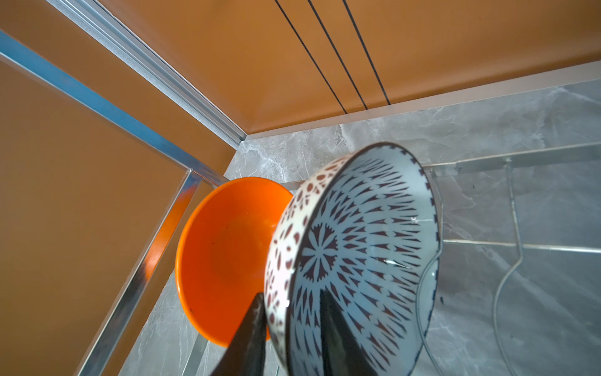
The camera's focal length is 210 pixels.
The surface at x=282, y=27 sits 27.7 centimeters from the camera.
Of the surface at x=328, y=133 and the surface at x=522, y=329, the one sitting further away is the surface at x=328, y=133.
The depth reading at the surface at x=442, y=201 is 18.5 centimeters.
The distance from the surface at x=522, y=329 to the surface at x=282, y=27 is 34.6 centimeters.
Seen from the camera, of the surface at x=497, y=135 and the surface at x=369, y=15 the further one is the surface at x=369, y=15.
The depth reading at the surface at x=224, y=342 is 13.3 centimeters.
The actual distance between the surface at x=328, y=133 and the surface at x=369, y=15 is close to 14.7 centimeters.
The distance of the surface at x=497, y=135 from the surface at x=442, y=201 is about 7.1 centimeters.
